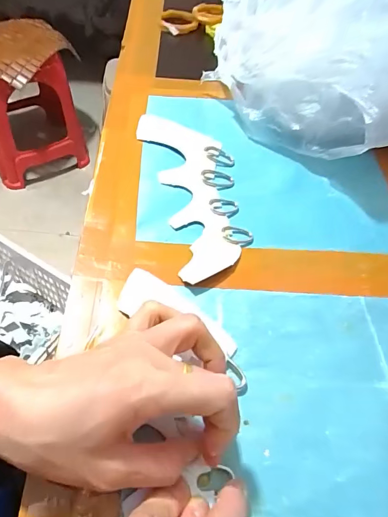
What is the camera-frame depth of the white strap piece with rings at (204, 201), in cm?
36.0
